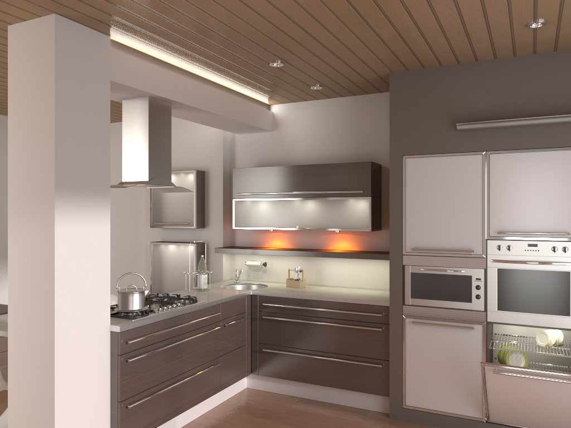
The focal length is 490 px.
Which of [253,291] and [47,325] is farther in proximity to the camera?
[253,291]

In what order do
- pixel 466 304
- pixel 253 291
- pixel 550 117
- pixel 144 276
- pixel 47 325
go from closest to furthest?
pixel 47 325
pixel 550 117
pixel 466 304
pixel 253 291
pixel 144 276

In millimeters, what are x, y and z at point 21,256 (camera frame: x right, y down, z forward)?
(-1517, 245, 2841)

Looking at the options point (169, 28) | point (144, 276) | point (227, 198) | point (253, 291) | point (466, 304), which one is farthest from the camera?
point (144, 276)

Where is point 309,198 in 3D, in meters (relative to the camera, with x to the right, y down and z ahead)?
(0.21, -0.14, 4.48)

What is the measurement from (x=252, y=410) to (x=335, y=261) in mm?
1524

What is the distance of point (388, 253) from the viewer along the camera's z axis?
14.0 feet

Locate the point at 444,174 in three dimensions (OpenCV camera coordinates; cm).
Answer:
(119, -29, 368)

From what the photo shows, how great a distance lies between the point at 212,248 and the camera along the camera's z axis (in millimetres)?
5146

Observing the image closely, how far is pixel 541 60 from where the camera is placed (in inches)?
133

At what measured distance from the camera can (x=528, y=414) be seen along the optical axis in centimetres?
333

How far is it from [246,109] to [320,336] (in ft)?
6.98

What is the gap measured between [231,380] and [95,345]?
151 cm

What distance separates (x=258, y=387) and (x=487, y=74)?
322 cm

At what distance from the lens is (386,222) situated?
14.7 ft

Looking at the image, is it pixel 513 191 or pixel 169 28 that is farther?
pixel 513 191

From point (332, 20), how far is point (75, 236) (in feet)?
6.29

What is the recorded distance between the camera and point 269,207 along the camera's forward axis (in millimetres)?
4669

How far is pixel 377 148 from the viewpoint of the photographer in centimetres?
452

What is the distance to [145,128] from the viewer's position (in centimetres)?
350

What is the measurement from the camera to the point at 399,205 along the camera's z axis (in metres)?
3.82

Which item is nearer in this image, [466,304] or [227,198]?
[466,304]

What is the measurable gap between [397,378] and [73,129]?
2904mm
